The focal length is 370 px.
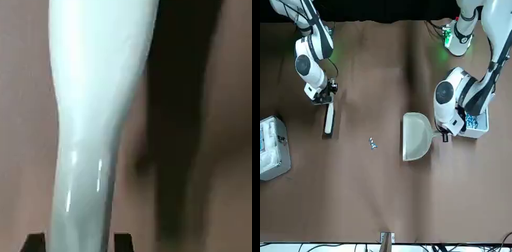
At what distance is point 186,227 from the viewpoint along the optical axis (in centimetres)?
21.9

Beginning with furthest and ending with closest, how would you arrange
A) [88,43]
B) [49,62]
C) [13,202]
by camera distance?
[13,202], [49,62], [88,43]

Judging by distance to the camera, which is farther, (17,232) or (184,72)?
(17,232)

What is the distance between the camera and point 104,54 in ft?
0.426

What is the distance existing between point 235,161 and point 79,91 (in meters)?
0.111

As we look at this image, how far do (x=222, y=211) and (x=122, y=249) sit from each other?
0.329 feet

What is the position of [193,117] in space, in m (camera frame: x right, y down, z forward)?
(0.035, -0.004, 0.195)

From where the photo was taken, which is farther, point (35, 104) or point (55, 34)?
point (35, 104)

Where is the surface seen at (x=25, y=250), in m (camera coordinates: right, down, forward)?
(-0.037, 0.046, 0.132)

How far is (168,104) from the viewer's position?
0.192 metres

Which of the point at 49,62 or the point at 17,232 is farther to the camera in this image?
the point at 17,232

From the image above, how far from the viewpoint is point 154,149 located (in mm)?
201

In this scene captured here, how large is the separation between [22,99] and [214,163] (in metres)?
0.110

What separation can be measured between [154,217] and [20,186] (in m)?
0.080

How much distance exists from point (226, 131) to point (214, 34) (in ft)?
0.169

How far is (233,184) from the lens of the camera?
209mm

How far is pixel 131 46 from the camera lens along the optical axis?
0.132 meters

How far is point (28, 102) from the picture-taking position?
0.190 meters

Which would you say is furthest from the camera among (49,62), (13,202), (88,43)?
(13,202)

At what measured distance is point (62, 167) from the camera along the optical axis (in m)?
0.136

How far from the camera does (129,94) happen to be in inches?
5.40

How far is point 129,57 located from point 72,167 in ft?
0.150

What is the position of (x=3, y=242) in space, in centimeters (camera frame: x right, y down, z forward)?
(-7.6, 7.2, 22.0)
